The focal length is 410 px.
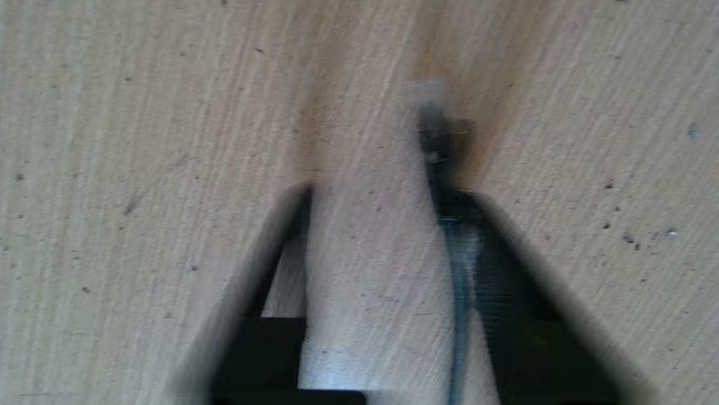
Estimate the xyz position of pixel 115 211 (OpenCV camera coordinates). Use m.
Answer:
(-0.076, 0.003, 0.125)

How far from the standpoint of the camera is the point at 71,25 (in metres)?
0.107

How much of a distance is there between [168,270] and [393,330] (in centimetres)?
8.0

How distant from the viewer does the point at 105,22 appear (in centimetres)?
10.7

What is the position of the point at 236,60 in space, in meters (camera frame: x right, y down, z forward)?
(-0.034, -0.039, 0.112)

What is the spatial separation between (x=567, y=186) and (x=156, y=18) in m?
0.128

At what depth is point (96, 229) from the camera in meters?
0.127

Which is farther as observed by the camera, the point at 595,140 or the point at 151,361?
the point at 151,361

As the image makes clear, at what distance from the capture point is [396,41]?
112 mm

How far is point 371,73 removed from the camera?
0.376 ft

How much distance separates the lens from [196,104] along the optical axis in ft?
0.378

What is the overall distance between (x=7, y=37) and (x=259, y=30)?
6.6cm

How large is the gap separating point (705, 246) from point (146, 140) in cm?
18.2

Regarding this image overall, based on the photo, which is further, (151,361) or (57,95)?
(151,361)

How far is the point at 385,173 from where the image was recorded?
4.92 inches

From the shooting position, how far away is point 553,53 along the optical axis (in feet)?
0.375

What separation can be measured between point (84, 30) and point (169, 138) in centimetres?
3.4

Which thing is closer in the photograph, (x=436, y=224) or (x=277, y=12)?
(x=277, y=12)

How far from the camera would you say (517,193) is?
0.128 meters

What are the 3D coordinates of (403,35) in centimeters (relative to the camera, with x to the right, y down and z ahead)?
(1.2, -4.5, 11.2)

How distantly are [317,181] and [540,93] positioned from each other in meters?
0.069
